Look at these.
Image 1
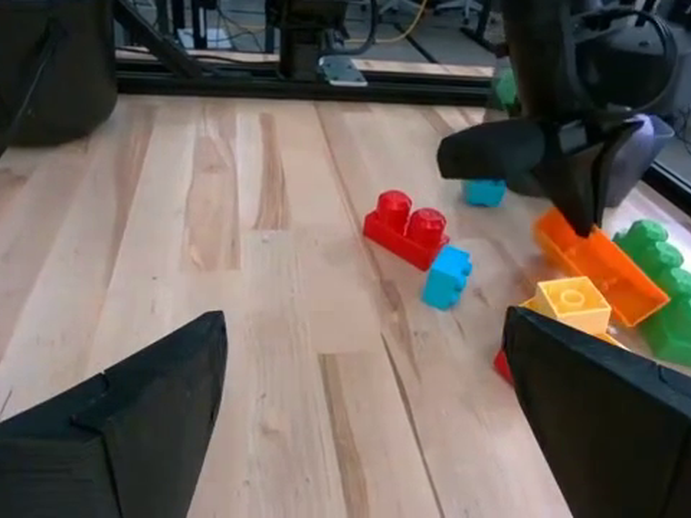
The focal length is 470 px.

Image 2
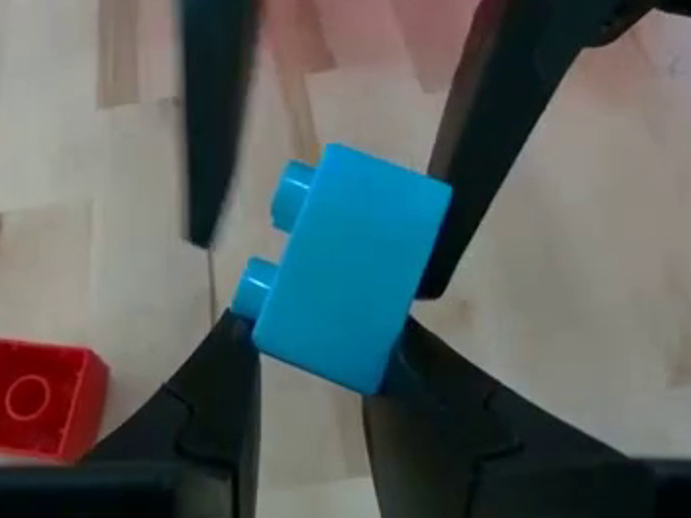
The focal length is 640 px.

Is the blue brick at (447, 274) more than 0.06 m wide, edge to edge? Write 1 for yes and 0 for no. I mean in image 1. 0
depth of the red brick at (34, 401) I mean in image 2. Roughly 0.185 m from the viewpoint.
